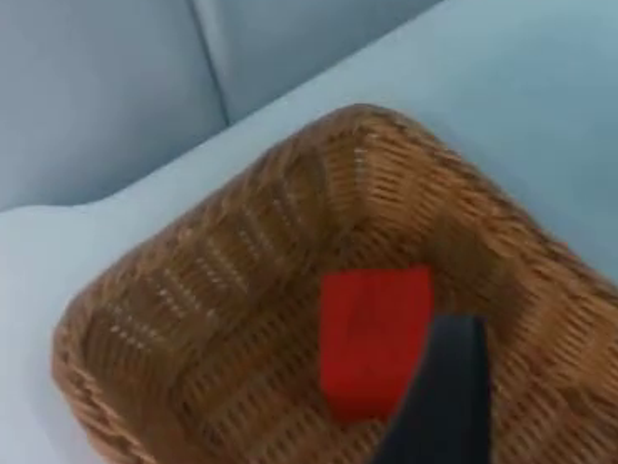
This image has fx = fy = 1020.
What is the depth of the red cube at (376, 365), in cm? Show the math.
Actual span: about 6.5 cm
Opposite edges: (376, 269), (376, 418)
Span in pixels = 418 - 269 = 149 px
Distance = focal length * actual span / span in pixels = 1020 * 6.5 / 149 = 44.5 cm
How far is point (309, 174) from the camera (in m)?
0.49
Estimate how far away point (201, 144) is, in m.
0.56
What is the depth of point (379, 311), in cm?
43.6
